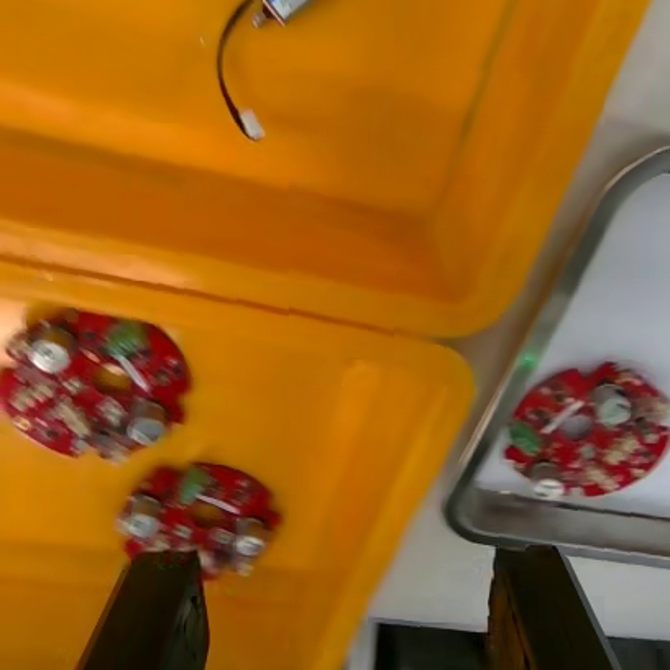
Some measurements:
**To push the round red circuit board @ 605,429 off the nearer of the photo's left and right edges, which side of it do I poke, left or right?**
left

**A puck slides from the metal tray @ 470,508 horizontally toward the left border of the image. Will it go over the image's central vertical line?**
yes

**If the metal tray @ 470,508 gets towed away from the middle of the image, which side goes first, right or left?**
right

